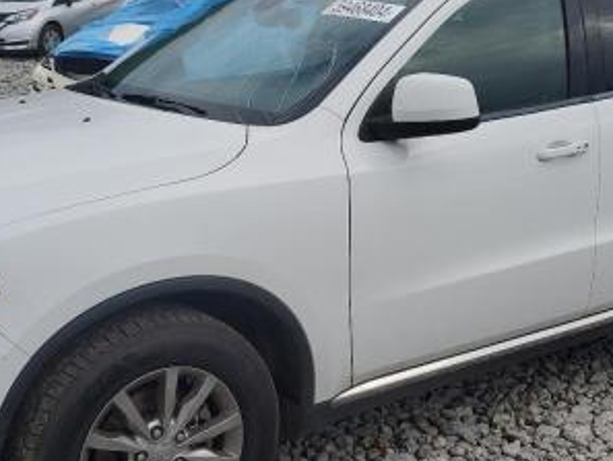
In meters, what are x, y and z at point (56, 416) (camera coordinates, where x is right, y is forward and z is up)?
(-0.65, 2.96, -0.48)

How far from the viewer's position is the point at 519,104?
3.85 m

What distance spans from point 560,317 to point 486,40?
1001mm

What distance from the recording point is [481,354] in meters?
3.83

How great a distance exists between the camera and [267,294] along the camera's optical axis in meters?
3.26

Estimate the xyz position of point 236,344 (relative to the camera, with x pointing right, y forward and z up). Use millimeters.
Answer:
(-197, 3221, -319)

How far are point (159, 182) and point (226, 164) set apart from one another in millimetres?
217

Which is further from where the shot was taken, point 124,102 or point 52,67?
point 52,67

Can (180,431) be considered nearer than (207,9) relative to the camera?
Yes

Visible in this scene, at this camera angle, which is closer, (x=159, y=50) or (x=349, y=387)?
(x=349, y=387)

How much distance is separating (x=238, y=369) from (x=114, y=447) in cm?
40

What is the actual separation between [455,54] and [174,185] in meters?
1.15

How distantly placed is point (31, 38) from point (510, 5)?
13989mm

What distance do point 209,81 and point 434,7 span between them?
0.80 meters

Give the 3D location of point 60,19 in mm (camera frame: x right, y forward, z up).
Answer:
(-3747, 17452, 3212)

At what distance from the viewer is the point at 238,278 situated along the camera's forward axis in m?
3.20

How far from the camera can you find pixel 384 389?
361 cm

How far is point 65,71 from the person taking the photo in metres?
10.6

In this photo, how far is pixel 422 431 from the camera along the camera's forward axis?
429 cm

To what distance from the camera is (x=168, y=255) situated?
10.1 ft

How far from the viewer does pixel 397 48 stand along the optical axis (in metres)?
3.61

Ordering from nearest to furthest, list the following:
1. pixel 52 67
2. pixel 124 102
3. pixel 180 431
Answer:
pixel 180 431
pixel 124 102
pixel 52 67

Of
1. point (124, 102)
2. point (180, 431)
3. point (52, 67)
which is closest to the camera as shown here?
point (180, 431)
